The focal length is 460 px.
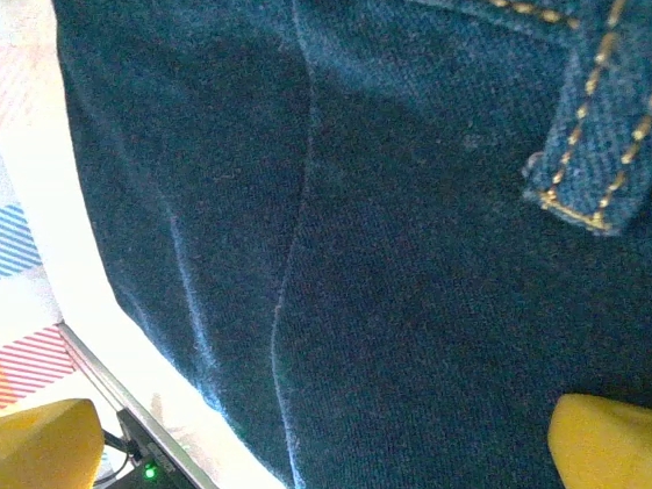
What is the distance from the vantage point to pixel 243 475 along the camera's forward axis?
28.3 centimetres

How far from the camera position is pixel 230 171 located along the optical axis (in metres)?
0.135

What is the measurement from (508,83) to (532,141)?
0.011 metres

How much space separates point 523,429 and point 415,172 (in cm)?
6.0

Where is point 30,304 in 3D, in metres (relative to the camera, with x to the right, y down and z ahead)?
(-0.393, 0.080, 0.596)

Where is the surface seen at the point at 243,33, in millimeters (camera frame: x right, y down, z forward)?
(-22, -55, 119)

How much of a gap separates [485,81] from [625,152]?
0.025 m

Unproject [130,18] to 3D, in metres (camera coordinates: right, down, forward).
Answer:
(-0.063, -0.073, 0.146)

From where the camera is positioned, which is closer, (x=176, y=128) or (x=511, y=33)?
(x=511, y=33)

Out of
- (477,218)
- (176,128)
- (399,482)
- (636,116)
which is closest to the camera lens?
(636,116)

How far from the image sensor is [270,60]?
117 millimetres

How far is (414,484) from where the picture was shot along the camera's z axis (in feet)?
0.379

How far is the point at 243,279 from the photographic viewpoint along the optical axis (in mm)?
145

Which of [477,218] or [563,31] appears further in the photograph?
[477,218]

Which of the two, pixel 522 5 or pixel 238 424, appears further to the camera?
pixel 238 424

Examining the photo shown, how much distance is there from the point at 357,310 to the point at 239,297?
48 millimetres

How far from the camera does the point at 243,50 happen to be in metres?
0.121

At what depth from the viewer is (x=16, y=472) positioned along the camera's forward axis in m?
0.068

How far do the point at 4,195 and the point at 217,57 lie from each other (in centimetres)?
55.4

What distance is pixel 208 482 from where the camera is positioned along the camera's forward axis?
34.1 cm

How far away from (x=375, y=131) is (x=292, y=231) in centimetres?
4.0

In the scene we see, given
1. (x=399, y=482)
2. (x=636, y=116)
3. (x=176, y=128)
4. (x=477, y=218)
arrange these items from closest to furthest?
(x=636, y=116) < (x=477, y=218) < (x=399, y=482) < (x=176, y=128)

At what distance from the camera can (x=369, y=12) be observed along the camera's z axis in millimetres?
89
